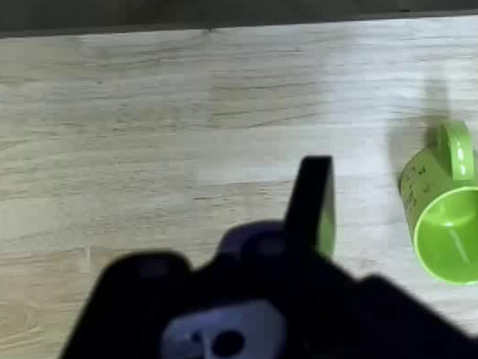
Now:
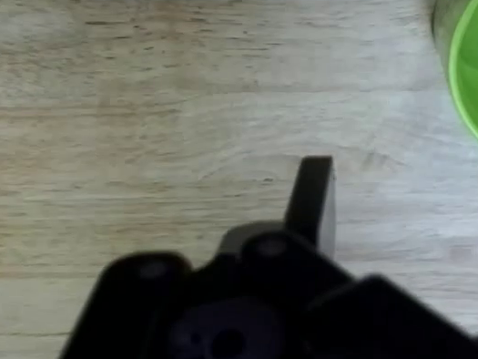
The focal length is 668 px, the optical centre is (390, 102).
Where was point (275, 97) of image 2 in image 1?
hidden
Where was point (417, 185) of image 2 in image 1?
[393, 276]
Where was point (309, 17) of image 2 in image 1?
hidden
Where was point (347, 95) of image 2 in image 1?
[350, 229]
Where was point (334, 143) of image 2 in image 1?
[343, 256]
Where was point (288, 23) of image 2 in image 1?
hidden
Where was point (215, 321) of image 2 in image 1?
on the gripper
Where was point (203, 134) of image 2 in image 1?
hidden
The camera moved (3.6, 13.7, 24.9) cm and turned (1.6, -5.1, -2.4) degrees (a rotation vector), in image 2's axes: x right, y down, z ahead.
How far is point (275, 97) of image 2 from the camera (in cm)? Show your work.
Same point in image 1: hidden, so can't triangulate
Depth by eye ≈ 36.1 cm
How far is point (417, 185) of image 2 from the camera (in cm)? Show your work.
Same point in image 1: (393, 276)
Lens distortion: small
Corrected for the turn = (393, 276) rotated by (-1.6, 5.1, 2.4) degrees = (445, 298)
Parallax in y = 298 - 185 = 113 px
Pixels from centre = 298 - 102 = 196 px
Depth = (focal length * move down - pixels from centre * move ahead) / parallax = (668 * 13.7 - 196 * 24.9) / 113 = (9151.6 - 4880.4) / 113 = 4271.2 / 113 = 37.8 cm
